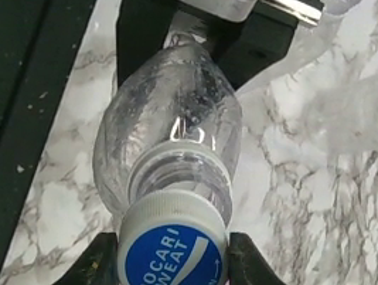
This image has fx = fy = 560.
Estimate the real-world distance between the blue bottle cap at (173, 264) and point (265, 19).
119 mm
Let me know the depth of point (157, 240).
133 mm
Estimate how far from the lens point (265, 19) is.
219 mm
